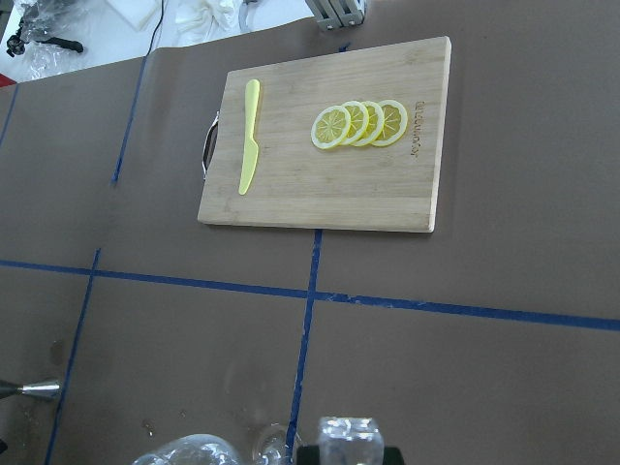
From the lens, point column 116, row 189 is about 757 millimetres away.
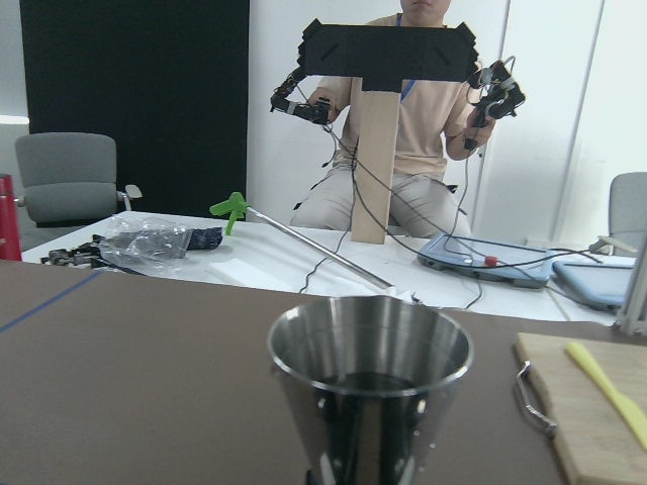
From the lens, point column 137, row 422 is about 422 millimetres away.
